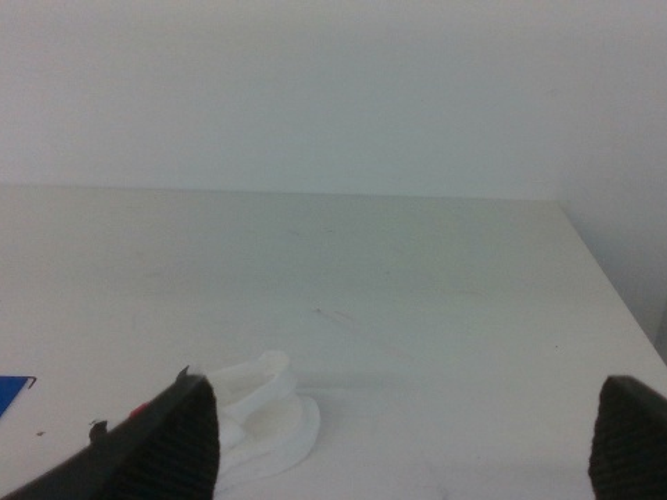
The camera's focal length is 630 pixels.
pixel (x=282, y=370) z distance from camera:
32 centimetres
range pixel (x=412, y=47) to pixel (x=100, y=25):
29 centimetres
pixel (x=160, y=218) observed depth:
61 centimetres
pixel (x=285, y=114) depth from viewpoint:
62 centimetres
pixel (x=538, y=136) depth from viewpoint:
62 centimetres
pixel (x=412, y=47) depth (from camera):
59 centimetres
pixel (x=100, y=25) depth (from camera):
59 centimetres
